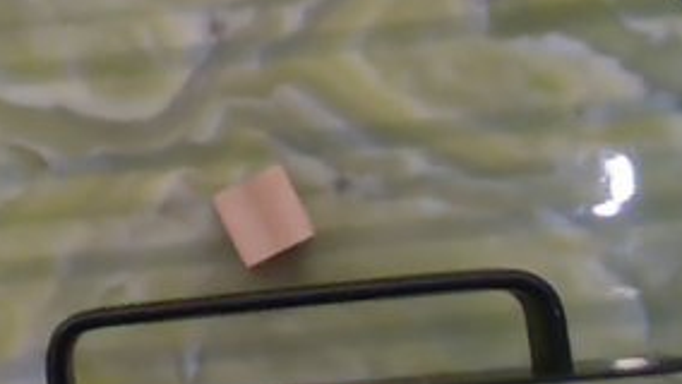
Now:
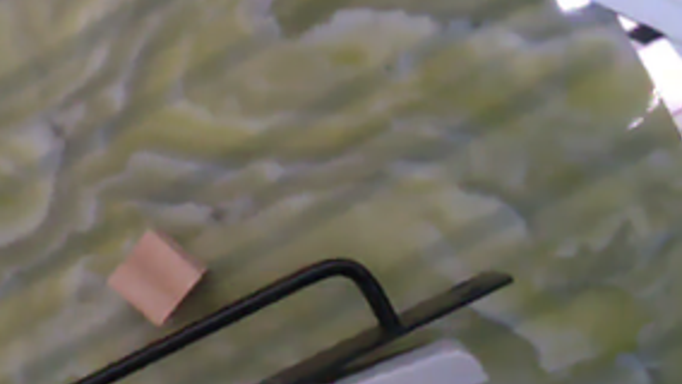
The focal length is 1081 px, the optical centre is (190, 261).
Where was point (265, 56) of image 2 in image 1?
[461, 45]
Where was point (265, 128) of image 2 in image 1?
[430, 117]
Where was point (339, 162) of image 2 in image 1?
[490, 183]
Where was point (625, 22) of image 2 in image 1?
out of view
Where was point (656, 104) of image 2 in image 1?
out of view
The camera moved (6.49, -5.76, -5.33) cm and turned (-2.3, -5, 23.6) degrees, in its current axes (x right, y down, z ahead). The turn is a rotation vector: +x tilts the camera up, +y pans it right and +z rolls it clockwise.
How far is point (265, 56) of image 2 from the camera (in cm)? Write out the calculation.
Same point in image 1: (461, 45)
Lens distortion: small
With the camera's turn undone = (461, 45) rotated by (2.3, 5, -23.6) degrees = (441, -118)
Shift in x = 441 − 265 = 176 px
Pixels from centre = 441 − 190 = 251 px
Depth = (focal length × move right − pixels from centre × move ahead) / shift = (1081 × 6.49 − 251 × (-5.33)) / 176 = (7015.69 − (-1337.83)) / 176 = 8353.52 / 176 = 47.5 cm
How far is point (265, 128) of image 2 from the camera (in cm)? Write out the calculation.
Same point in image 1: (430, 117)
Lens distortion: small
With the camera's turn undone = (430, 117) rotated by (2.3, 5, -23.6) degrees = (441, -36)
Shift in x = 441 − 265 = 176 px
Pixels from centre = 441 − 190 = 251 px
Depth = (focal length × move right − pixels from centre × move ahead) / shift = (1081 × 6.49 − 251 × (-5.33)) / 176 = (7015.69 − (-1337.83)) / 176 = 8353.52 / 176 = 47.5 cm
